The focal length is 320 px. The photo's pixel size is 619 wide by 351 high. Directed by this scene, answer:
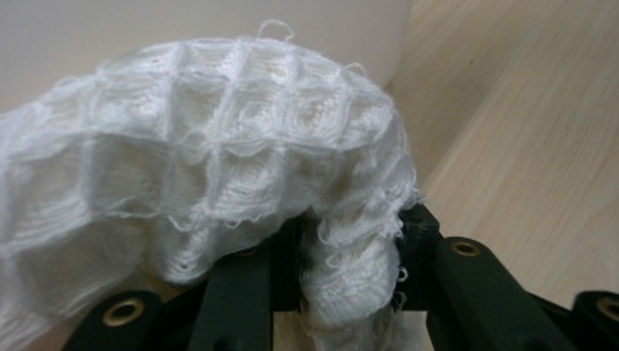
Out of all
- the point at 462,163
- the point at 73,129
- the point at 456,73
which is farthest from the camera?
the point at 456,73

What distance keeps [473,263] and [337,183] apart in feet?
0.110

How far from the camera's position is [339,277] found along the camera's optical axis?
72 millimetres

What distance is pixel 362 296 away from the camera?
0.070m

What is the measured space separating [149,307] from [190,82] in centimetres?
4.5

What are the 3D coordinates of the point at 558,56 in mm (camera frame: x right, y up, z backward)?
(173, 83, -218)

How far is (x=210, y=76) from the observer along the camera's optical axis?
0.068 meters

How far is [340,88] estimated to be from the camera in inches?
2.83

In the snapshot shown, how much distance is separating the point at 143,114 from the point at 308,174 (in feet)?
0.116

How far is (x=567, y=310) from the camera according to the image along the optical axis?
0.062m

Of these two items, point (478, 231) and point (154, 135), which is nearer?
point (154, 135)

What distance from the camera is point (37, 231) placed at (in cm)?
5.8

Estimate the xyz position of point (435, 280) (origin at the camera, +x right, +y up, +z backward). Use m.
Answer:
(0.029, -0.024, -0.072)

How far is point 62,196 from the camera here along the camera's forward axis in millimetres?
60

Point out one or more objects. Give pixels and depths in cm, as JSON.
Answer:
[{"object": "white cloth", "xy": [219, 160], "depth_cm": 6.4}]

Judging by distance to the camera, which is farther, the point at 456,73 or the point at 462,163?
the point at 456,73

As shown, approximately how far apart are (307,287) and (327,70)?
51 mm

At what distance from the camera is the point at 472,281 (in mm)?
61
